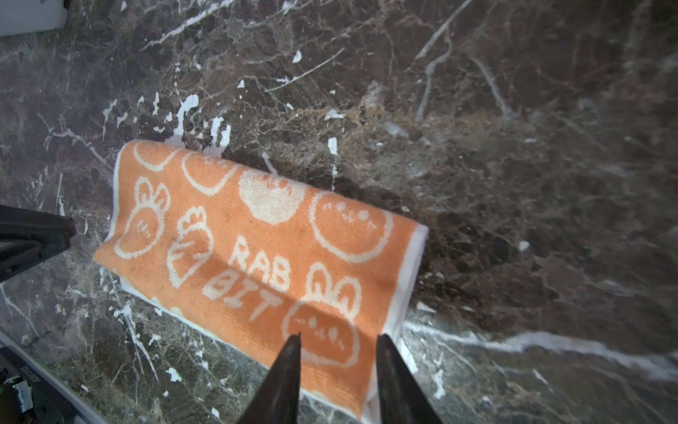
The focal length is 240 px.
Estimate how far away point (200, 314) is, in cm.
16.1
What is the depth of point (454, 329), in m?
0.134
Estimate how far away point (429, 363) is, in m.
0.139
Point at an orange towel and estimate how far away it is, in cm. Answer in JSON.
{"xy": [267, 258], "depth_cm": 16.3}
